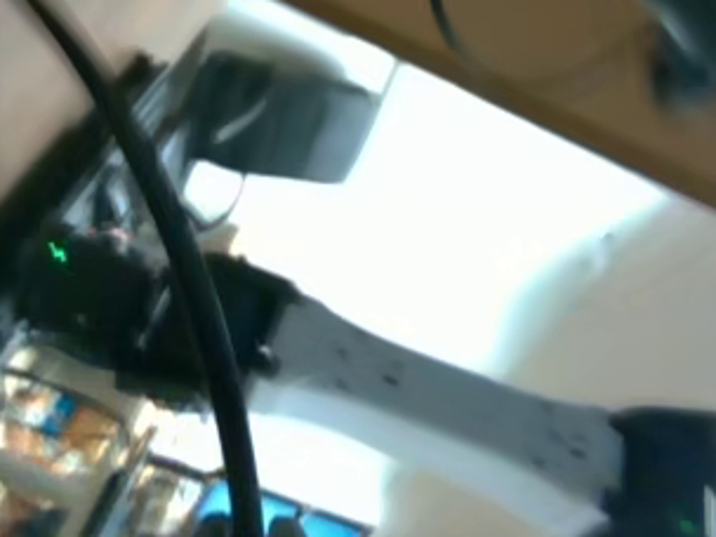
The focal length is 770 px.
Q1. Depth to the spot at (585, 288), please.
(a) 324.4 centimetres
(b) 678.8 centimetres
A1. (a)

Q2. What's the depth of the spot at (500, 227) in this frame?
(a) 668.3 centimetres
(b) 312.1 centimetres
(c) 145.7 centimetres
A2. (b)

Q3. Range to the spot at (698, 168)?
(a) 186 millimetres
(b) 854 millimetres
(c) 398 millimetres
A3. (b)

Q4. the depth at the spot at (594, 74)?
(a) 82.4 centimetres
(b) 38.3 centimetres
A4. (a)

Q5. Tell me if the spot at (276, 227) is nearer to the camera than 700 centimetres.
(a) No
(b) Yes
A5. (b)

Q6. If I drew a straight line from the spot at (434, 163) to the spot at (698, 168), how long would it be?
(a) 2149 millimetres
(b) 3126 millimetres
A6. (a)

